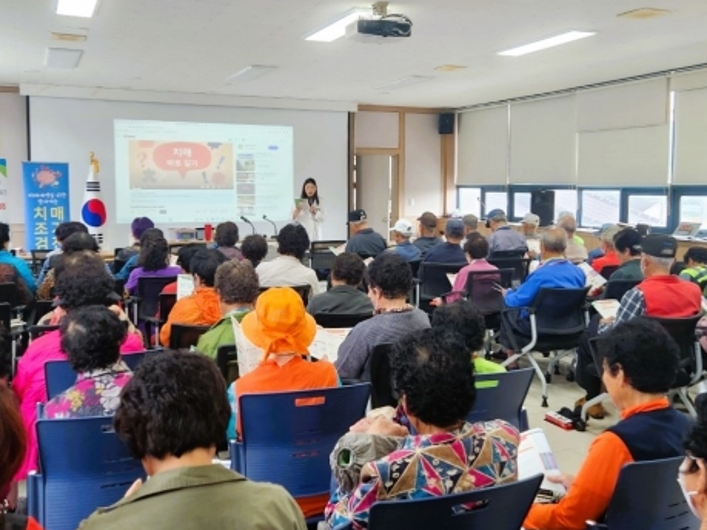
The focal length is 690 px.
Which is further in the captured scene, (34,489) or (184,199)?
(184,199)

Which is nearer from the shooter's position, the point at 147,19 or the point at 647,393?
the point at 647,393

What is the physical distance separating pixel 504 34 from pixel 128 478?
5.85 m

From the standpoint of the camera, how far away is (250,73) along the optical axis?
28.8ft

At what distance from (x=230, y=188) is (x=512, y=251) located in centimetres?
555

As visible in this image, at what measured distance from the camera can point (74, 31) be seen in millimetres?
6446

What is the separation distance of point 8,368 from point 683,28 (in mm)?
6506

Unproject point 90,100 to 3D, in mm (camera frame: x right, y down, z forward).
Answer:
(-3930, -2447, 10107)

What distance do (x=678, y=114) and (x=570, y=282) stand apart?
190 inches

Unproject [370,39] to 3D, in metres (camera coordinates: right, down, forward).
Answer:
(0.15, -2.00, 6.08)

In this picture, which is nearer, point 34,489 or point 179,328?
point 34,489

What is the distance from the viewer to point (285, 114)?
11.4 m

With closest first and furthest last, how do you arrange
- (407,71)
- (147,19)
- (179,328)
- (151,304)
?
(179,328) → (151,304) → (147,19) → (407,71)

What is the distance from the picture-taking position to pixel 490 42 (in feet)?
23.3

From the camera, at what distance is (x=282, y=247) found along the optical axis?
5189 mm

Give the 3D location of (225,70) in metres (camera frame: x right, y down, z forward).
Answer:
(-1.61, -2.45, 8.58)

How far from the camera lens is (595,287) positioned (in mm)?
5638

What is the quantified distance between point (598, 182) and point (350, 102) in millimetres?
4351

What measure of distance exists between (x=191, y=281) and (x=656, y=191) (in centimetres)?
708

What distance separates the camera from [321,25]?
6297 mm

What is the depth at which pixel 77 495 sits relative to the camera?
2.11 m

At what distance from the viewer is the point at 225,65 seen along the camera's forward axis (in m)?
8.26

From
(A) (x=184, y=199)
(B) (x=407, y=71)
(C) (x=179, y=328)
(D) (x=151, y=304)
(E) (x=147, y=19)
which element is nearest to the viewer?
(C) (x=179, y=328)
